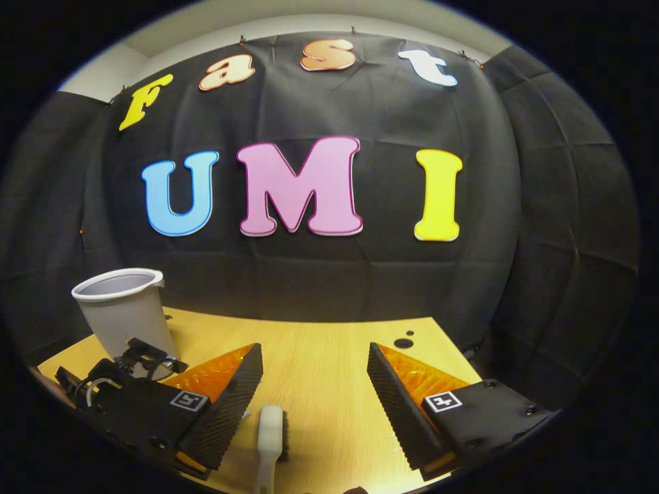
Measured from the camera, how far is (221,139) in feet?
1.832

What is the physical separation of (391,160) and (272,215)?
1.248 ft

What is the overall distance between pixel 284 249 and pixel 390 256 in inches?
11.87

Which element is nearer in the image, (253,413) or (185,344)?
(253,413)

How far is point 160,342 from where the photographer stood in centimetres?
33.6

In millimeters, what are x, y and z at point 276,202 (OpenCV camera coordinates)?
(-144, -141, 584)

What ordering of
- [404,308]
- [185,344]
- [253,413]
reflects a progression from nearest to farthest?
[253,413]
[185,344]
[404,308]

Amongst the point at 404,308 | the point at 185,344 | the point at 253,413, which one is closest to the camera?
the point at 253,413

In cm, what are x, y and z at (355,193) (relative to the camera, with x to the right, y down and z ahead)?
(7.1, -16.3, 57.4)

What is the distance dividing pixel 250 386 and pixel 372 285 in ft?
1.816

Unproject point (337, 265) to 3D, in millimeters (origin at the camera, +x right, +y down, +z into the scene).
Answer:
(23, 58, 615)

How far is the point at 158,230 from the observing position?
1.975ft

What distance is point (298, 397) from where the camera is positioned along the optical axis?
0.328 meters

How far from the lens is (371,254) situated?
1.982 ft

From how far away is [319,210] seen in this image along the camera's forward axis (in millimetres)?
584

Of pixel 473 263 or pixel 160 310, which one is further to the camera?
pixel 473 263

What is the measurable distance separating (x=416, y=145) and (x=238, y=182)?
1.775 ft

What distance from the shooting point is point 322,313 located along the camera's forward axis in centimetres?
65.1

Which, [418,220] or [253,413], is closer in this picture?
[253,413]

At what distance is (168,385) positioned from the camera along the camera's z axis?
0.060m

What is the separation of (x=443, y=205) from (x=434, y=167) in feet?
0.422

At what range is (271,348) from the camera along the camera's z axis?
0.501 metres

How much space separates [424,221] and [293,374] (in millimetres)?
561
